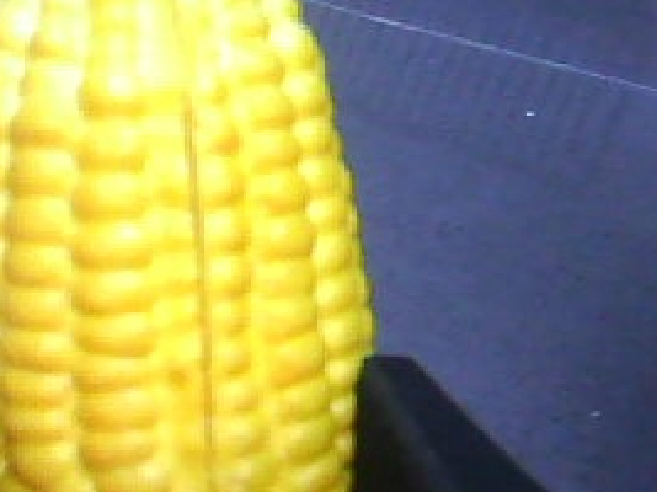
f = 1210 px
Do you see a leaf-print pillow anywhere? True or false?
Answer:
False.
Does this frame include the corn cob? True or false?
Answer:
True.
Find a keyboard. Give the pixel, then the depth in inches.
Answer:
Can't see any keyboard.
When you look at this photo, can you tell me which of the two, the spot at (139,185) or the spot at (365,15), is positioned farther away from the camera that took it?
Answer:
spot at (365,15)
Say the depth of the spot at (259,353). Use inches.
Answer:
4.2
